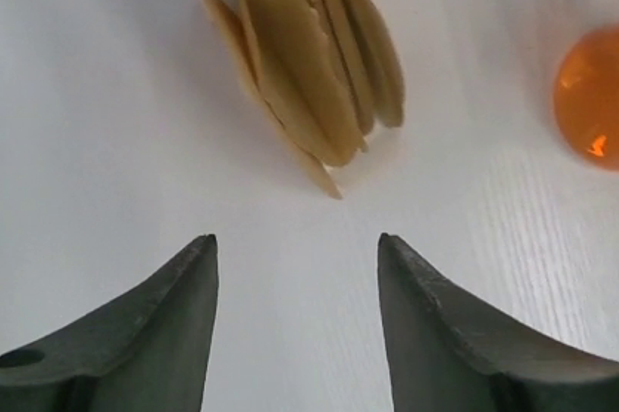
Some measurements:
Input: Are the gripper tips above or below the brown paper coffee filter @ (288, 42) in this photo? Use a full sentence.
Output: The gripper tips appear below the brown paper coffee filter @ (288, 42) in the photo.
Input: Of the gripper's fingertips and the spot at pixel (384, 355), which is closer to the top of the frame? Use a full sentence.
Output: The gripper's fingertips are closer to the top edge than the spot at pixel (384, 355).
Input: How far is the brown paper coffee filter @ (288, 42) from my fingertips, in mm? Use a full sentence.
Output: From the end effector fingertips to the brown paper coffee filter @ (288, 42) it is 135 mm.
